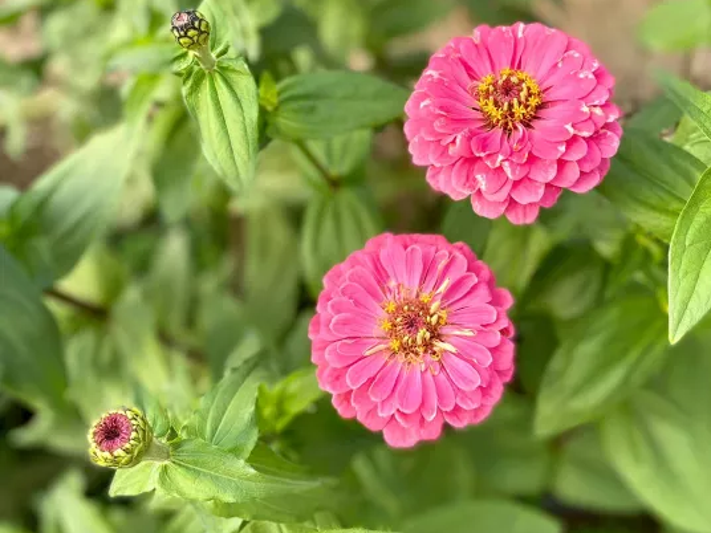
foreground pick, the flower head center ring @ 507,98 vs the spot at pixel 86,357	the flower head center ring @ 507,98
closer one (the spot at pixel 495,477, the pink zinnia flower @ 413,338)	the pink zinnia flower @ 413,338
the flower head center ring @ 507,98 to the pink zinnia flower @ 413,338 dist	80 mm
